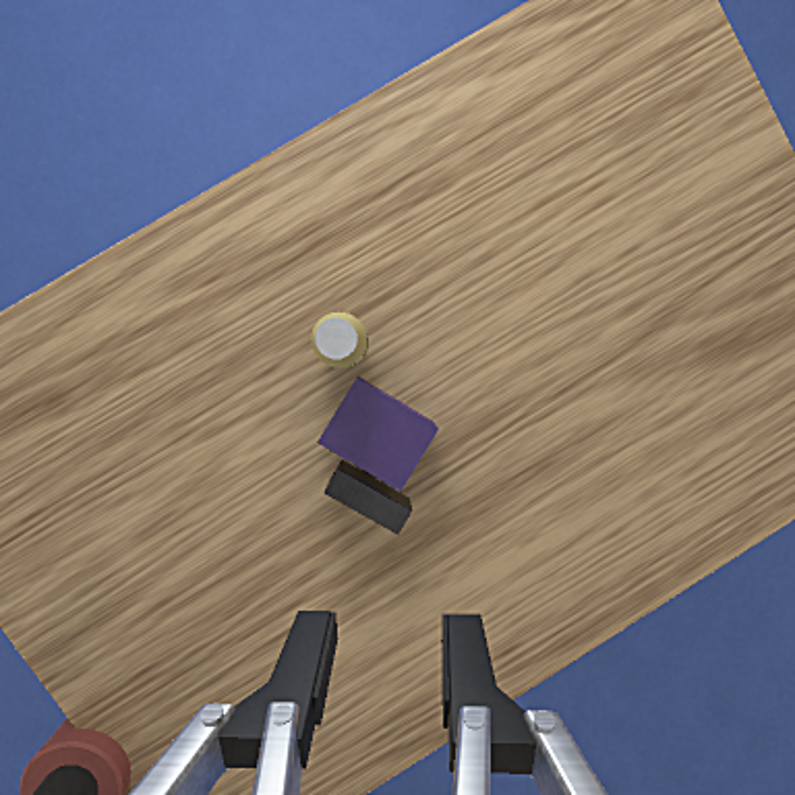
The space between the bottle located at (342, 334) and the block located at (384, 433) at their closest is 1 centimetre.
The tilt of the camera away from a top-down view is 4°.
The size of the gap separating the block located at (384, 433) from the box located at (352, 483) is 1 centimetre.
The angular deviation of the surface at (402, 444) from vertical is 90°.
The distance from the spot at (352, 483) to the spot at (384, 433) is 5 centimetres.
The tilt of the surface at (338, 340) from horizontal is 0°.
